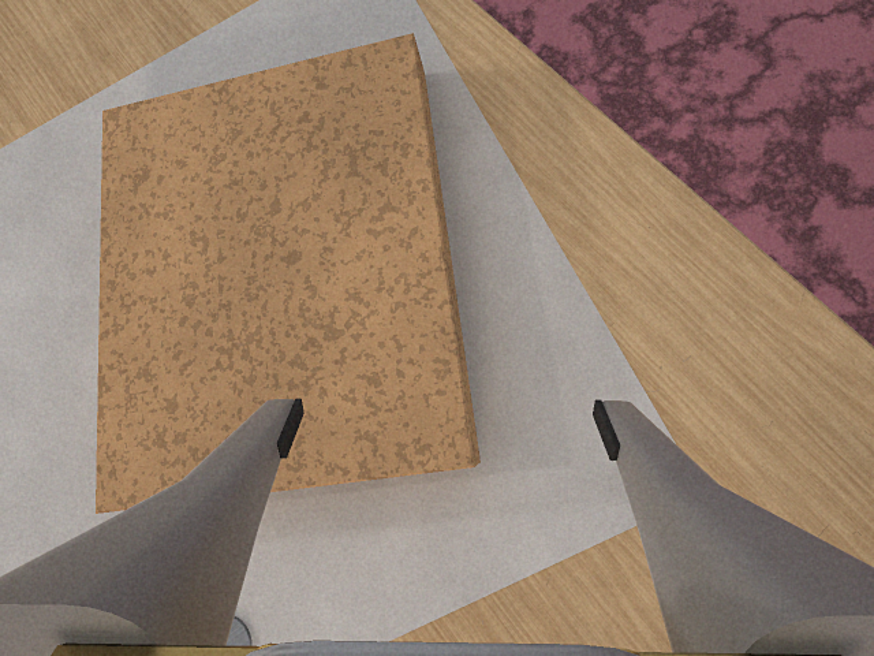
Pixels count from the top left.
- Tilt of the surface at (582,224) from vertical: 90°
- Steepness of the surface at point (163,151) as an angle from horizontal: 0°
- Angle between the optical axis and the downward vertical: 15°
